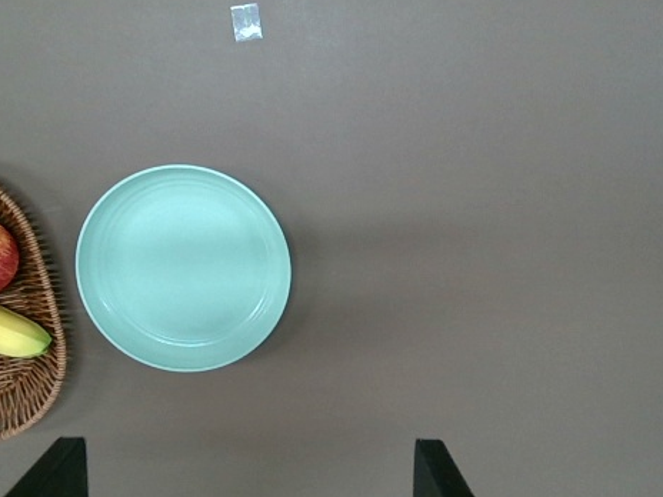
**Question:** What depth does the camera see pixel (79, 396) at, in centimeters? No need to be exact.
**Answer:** About 55 cm.

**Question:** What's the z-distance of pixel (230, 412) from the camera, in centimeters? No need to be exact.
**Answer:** 56 cm from the camera.

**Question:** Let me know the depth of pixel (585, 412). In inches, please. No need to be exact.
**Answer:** About 23 in.

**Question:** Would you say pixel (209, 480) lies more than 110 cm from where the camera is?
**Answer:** no

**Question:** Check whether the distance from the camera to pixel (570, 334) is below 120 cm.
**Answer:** yes

